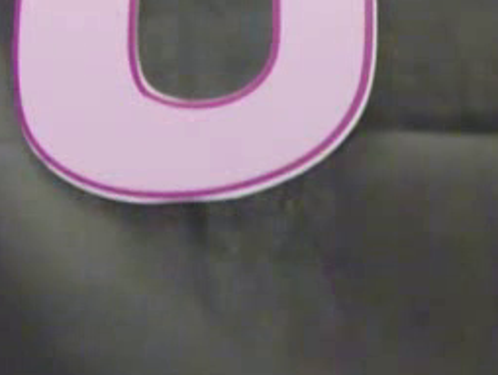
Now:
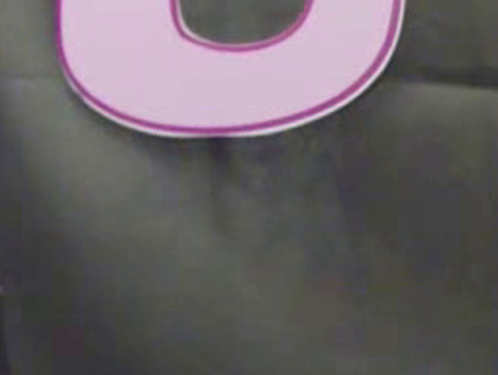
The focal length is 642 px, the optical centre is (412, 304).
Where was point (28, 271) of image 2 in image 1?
[4, 346]
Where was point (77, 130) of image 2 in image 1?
[43, 199]
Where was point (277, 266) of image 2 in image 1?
[260, 332]
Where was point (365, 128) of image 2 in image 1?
[345, 183]
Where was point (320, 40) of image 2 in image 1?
[290, 90]
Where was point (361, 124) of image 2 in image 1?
[340, 179]
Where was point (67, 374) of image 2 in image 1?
out of view
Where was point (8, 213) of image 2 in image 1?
out of view
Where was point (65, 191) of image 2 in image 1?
[36, 260]
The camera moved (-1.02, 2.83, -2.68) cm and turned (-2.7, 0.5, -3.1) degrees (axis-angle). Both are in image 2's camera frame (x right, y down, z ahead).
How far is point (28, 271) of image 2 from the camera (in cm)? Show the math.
Same point in image 1: (4, 346)
Lens distortion: too large to triangulate
Estimated depth ≈ 45.1 cm
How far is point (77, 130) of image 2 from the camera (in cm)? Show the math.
Same point in image 1: (43, 199)
Lens distortion: too large to triangulate
Estimated depth ≈ 42.5 cm
